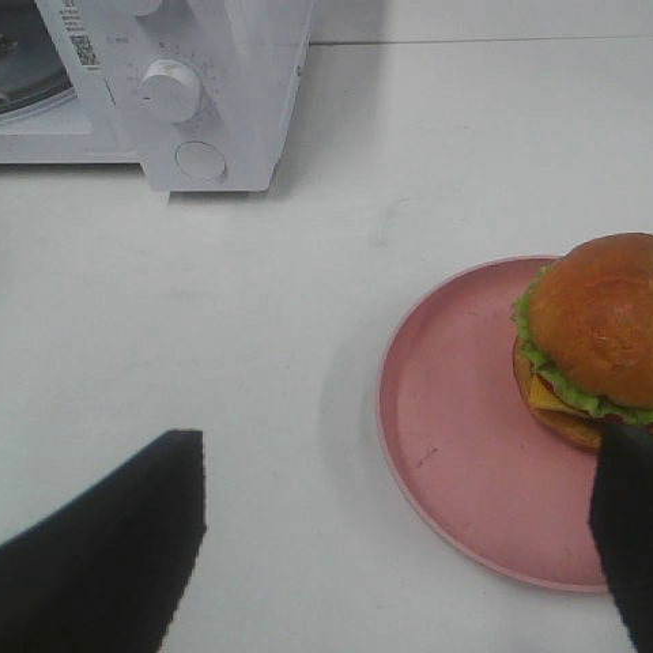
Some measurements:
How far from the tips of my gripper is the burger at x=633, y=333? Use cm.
23.1 cm away.
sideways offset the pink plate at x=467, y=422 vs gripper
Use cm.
4.5 cm right, roughly.
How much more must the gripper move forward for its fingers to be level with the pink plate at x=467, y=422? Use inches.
9.5 in ahead.
